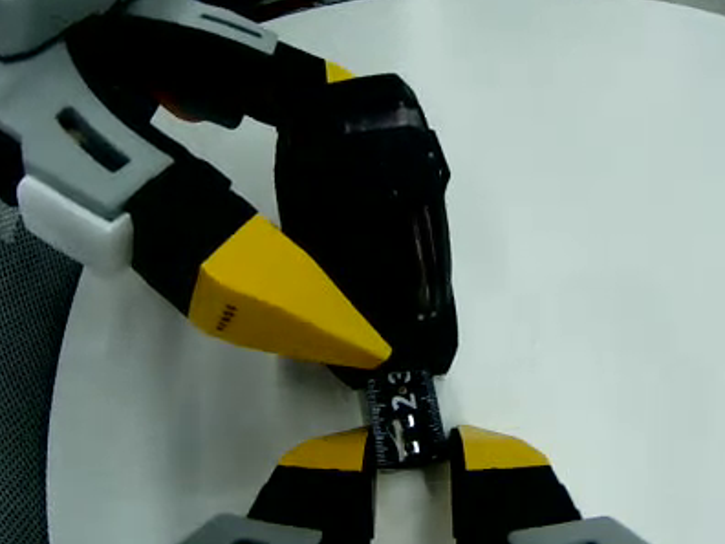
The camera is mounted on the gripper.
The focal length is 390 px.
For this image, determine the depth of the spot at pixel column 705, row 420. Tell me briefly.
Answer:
It's about 9.9 centimeters away.
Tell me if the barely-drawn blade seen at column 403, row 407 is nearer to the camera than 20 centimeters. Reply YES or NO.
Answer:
YES.
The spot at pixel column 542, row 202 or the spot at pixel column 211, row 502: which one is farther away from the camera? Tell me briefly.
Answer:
The spot at pixel column 542, row 202 is more distant.
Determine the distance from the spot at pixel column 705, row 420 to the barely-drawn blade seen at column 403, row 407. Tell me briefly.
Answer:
About 12.2 centimeters apart.
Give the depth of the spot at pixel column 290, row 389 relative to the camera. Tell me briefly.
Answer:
The depth is 14.5 centimeters.
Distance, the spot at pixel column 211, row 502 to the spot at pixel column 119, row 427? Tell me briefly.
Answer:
Close to 6.1 centimeters.
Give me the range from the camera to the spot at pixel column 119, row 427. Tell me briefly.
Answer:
About 14.5 centimeters.
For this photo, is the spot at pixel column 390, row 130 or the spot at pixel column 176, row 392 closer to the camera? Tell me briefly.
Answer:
The spot at pixel column 390, row 130 is the nearer one.
